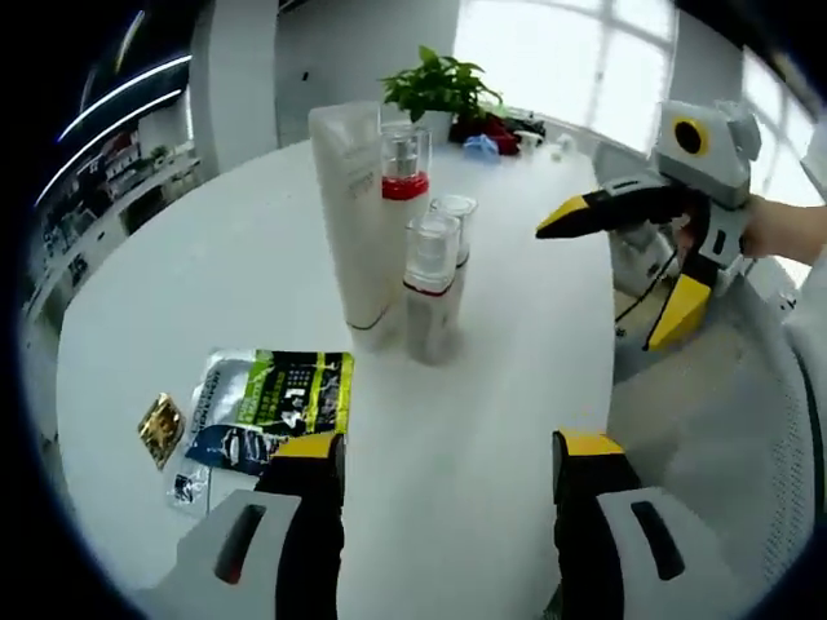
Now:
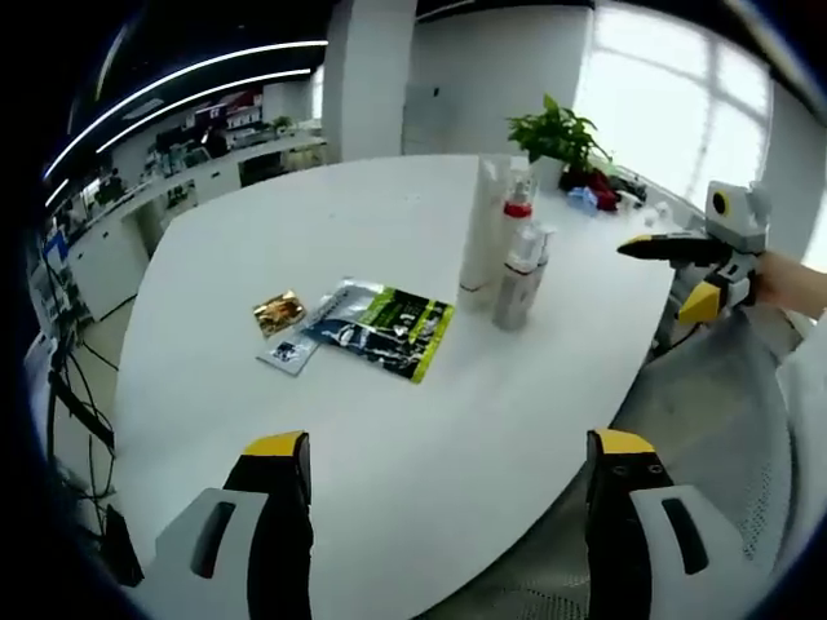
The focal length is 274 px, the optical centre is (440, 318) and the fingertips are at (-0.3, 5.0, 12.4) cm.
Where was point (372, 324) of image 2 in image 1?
[256, 421]
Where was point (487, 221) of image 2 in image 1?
[355, 220]
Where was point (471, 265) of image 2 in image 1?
[353, 295]
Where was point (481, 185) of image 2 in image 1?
[324, 161]
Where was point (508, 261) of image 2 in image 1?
[408, 279]
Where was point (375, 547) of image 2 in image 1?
out of view
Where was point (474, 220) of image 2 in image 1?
[334, 226]
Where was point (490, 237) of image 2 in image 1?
[368, 243]
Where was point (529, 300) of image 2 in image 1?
[453, 315]
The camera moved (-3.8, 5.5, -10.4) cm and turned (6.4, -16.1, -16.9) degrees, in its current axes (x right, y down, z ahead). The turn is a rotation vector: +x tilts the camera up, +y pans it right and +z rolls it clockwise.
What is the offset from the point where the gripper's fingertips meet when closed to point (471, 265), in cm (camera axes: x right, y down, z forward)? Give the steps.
In image 1: (353, 295)
Lens distortion: small
With the camera's turn undone = (353, 295) rotated by (-6.4, 16.1, 16.9) degrees = (437, 314)
Parallax in y = 314 - 265 = 49 px
Pixels from centre = 314 - 318 = -4 px
Depth = (focal length * move down - pixels from centre * move ahead) / parallax = (274 * 5.5 - (-4) * (-10.4)) / 49 = (1507 - 41.6) / 49 = 1465.4 / 49 = 29.9 cm
Right of the camera = (x - centre x) * depth / focal length = (471 - 440) * 29.9 / 274 = 3.4 cm
Down from the camera = (y - centre y) * depth / focal length = (265 - 318) * 29.9 / 274 = -5.8 cm
Offset = (right, down, depth) - fingertips = (3.4, -5.8, 29.9) - (-0.3, 5.0, 12.4) = (3.7, -10.8, 17.5) cm
Between the fingers? no
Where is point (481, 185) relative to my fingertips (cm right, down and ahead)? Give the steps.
In image 1: (324, 161)
Lens distortion: too large to triangulate
Depth by eye: about 22.9 cm
Right of the camera: about 3.8 cm
Down from the camera: about -12.2 cm
Offset = (right, down, depth) - fingertips = (3.8, -12.2, 22.9) - (-0.3, 5.0, 12.4) = (4.1, -17.2, 10.5) cm
Between the fingers? no
